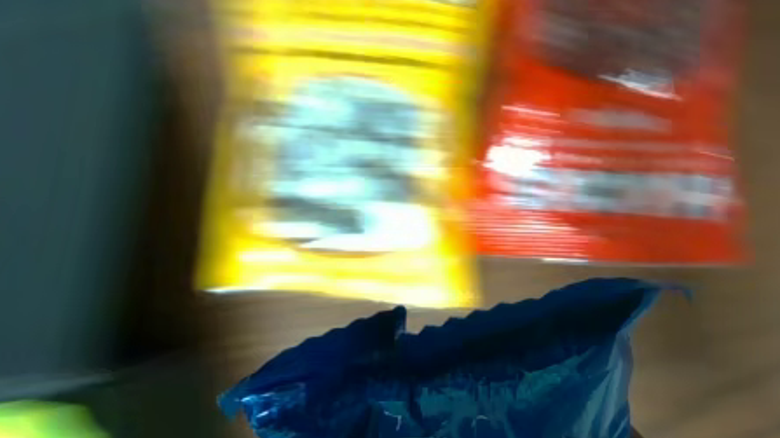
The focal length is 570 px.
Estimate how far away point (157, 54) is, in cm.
26.1
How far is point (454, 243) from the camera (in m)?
0.245
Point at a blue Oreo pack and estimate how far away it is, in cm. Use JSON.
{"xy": [447, 431], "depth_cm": 6.9}
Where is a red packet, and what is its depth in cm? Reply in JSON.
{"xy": [606, 180], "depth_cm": 23.7}
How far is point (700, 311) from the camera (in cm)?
25.1
